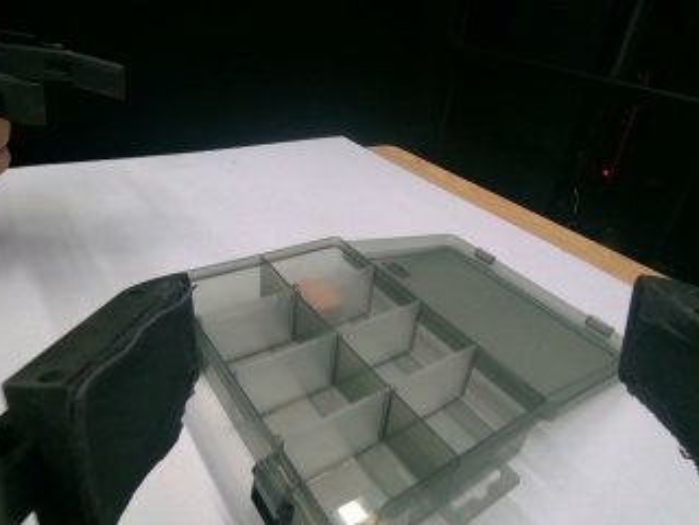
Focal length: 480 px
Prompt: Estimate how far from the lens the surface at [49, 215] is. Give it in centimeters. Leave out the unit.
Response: 43.6

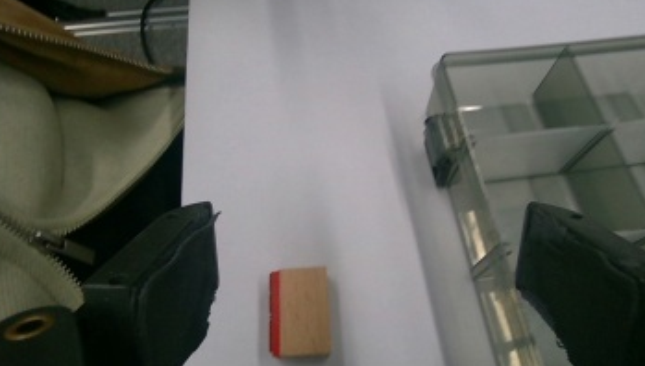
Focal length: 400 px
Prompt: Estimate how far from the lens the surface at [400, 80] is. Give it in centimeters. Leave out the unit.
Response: 23.7

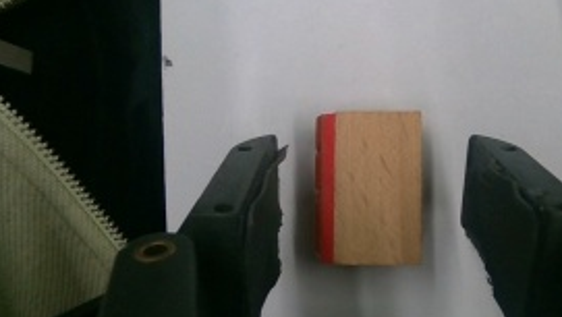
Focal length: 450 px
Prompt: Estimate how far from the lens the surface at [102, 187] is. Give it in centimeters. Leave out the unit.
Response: 15.1

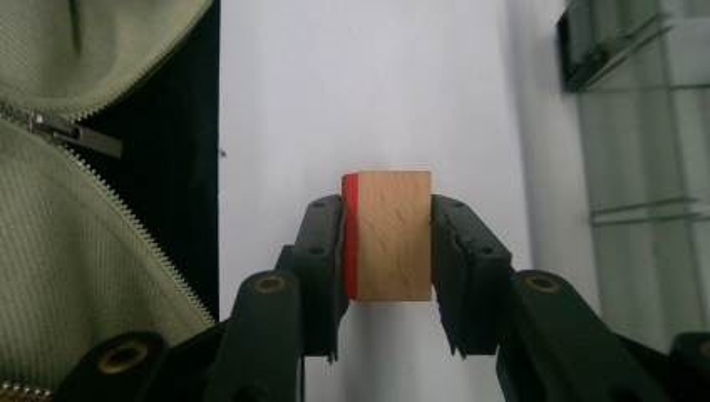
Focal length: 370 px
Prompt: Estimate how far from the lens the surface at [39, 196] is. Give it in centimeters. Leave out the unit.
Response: 13.0

